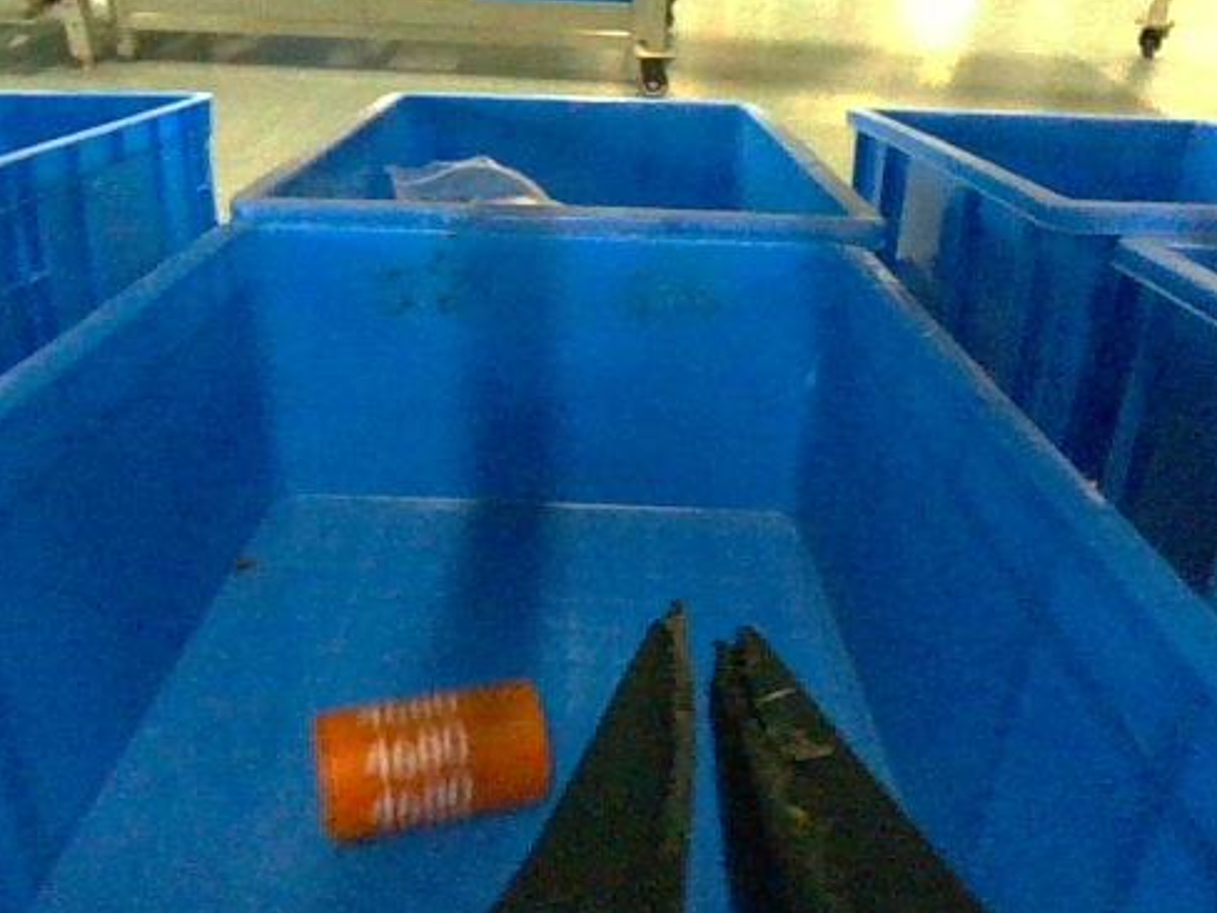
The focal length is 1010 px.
Tell me the distance from the camera to the orange cap.
Answer:
Approximately 0.34 metres.
Measure the width of the orange cap from the image.
Answer:
Approximately 0.04 metres.
How long is the orange cap, as best you can tell?
Answer:
Approximately 0.08 metres.
